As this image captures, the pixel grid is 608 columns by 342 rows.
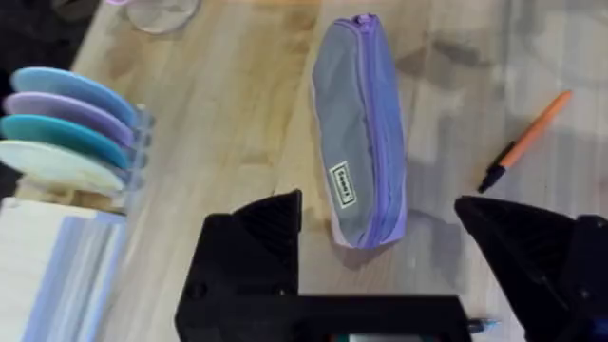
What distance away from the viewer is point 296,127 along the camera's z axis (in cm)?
39.9

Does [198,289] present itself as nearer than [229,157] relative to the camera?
Yes

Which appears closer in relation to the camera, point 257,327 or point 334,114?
point 257,327

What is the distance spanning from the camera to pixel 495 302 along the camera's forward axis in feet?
1.069

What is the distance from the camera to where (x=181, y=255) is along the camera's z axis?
37.5 centimetres

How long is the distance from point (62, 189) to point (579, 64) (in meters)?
0.597

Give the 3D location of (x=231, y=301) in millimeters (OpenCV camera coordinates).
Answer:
(-21, 38, 104)

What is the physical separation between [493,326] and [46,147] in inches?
17.07

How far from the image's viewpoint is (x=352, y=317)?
91mm

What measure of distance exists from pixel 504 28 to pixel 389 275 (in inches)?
12.34

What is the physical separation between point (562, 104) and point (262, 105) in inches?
12.79

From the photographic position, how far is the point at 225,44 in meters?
0.446

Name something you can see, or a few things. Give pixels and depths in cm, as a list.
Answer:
- zipped bag (359, 133): 30.1 cm

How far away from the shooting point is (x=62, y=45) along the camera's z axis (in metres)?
1.641

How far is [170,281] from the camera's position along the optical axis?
0.368m

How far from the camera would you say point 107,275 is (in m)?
0.374

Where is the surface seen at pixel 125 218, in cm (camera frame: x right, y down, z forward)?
(-19.8, 4.9, 39.1)

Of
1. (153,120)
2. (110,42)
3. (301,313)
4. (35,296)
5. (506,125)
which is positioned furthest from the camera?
(110,42)
